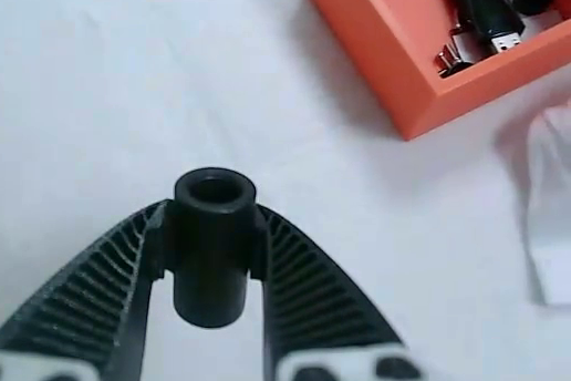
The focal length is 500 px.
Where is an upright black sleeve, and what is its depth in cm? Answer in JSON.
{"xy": [211, 265], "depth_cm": 12.4}
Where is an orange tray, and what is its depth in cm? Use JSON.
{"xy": [362, 11], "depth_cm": 21.8}
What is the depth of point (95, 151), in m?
0.249
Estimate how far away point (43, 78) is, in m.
0.268
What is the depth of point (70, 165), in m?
0.248
